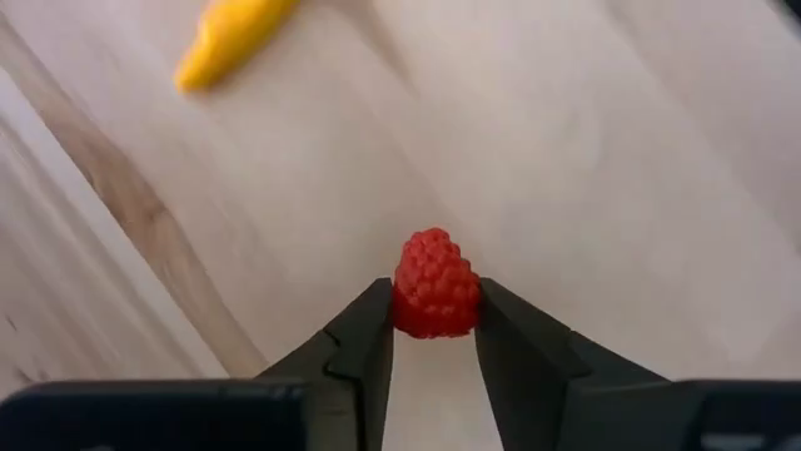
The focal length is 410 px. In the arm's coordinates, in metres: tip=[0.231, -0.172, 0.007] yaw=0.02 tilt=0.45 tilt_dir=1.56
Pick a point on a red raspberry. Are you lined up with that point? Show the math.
Red raspberry: pixel (434, 288)
Spot straight below the gripper: (440, 300)
Gap right in the image ~ -0.002 m
Gap up in the image ~ 0.004 m
Image right, in the arm's axes = (cos(yaw), sin(yaw)) = (cos(0.02), sin(0.02)) = (1.000, 0.020)
Image up, in the arm's axes = (-sin(yaw), cos(yaw)) = (-0.020, 1.000)
Move = gap right * image right + gap up * image up = -0.002 * (1.000, 0.020) + 0.004 * (-0.020, 1.000) = (-0.002, 0.004) m
New position = tip + move = (0.231, -0.172) + (-0.002, 0.004) = (0.229, -0.168) m
Length of the move = sqrt((-0.002)**2 + 0.004**2) = 0.004 m
Lined up (within 0.02 m)? 0.004 < 0.02, so yes
